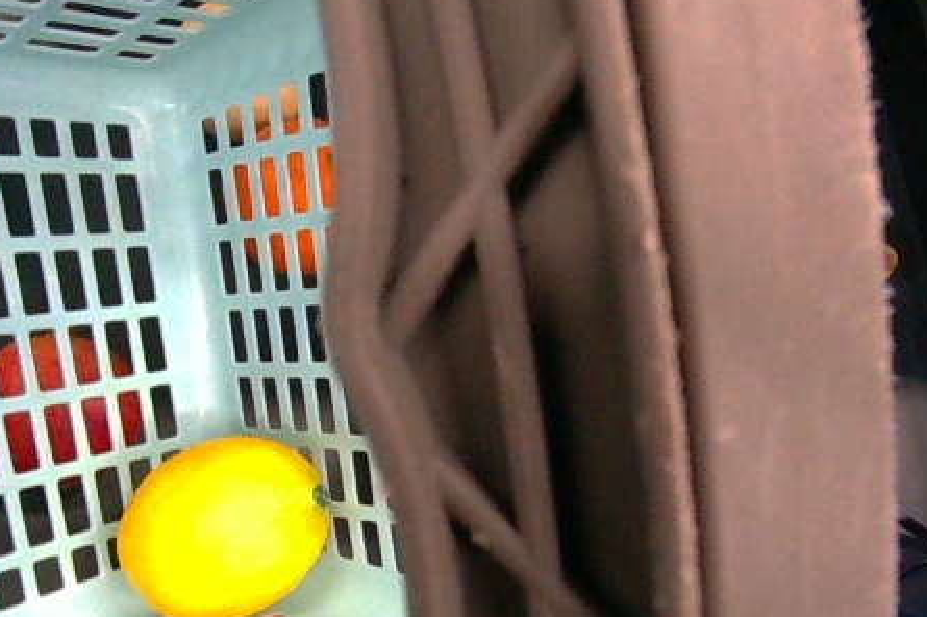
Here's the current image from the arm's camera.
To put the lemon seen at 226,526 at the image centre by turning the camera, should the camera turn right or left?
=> Left.
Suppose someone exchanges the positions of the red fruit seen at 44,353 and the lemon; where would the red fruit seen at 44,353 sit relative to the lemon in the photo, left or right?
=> Right.
